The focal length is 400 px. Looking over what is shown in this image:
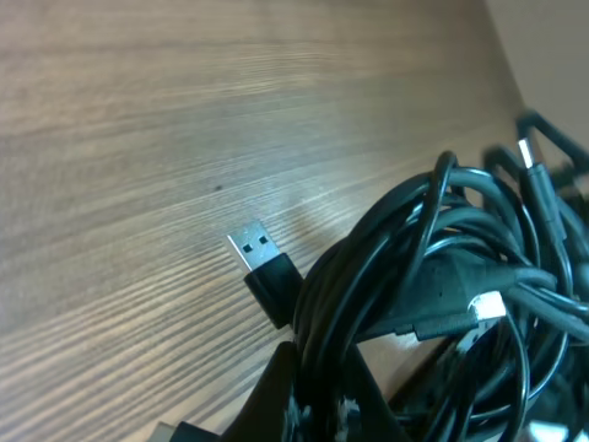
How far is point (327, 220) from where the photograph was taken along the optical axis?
0.418 meters

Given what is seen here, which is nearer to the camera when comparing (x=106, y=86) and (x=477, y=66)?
(x=106, y=86)

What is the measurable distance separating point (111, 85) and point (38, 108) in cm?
5.5

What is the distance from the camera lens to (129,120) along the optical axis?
1.062 ft

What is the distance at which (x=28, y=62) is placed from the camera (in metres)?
0.292

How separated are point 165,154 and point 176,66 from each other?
83 mm

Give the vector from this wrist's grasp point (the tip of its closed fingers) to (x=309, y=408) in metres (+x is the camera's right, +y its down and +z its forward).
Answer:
(-0.002, 0.006, -0.011)

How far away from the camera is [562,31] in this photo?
27.12 inches

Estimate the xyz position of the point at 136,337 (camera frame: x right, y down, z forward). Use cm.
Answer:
(-11.4, 8.4, 29.5)

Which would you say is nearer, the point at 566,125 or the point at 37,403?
the point at 37,403

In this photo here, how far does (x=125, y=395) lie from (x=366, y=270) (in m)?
0.254

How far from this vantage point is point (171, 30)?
1.182 feet

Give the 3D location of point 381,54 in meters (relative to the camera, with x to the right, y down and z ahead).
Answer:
(0.118, -0.224, 0.530)

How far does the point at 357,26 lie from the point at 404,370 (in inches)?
16.86

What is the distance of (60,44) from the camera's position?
1.005ft

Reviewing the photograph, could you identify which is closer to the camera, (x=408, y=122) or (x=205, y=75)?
(x=205, y=75)

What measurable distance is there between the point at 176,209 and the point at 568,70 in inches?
29.84

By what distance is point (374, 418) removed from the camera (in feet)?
0.194

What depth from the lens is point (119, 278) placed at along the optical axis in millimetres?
297

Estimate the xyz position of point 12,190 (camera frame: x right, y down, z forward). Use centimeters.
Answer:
(-18.4, -2.0, 27.1)

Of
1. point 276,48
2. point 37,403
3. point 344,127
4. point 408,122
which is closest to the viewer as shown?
point 37,403

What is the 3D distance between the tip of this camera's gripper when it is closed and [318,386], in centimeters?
1.0

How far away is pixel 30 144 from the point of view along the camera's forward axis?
0.925 ft

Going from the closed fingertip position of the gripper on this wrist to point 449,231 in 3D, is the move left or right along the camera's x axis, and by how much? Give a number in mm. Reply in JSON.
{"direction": "right", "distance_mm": 40}

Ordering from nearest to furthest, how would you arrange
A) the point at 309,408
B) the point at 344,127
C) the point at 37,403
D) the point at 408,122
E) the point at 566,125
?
1. the point at 309,408
2. the point at 37,403
3. the point at 344,127
4. the point at 408,122
5. the point at 566,125

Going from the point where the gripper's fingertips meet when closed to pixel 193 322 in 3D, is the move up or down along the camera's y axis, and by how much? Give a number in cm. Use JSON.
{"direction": "down", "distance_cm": 4.6}

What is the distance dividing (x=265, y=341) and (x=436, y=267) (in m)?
0.268
